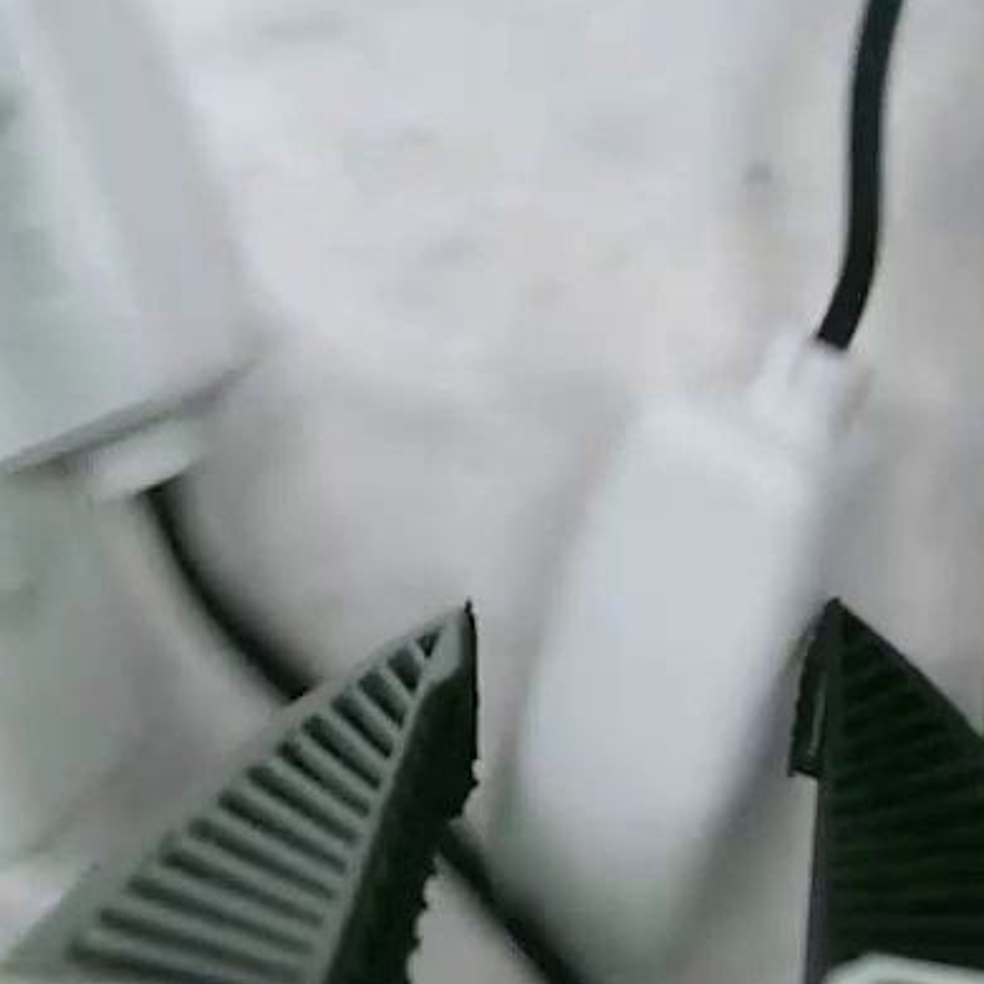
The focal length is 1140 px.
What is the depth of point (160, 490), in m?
0.145
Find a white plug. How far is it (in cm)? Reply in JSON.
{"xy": [687, 596], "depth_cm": 12.4}
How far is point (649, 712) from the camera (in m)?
0.127
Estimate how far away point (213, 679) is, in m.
0.152
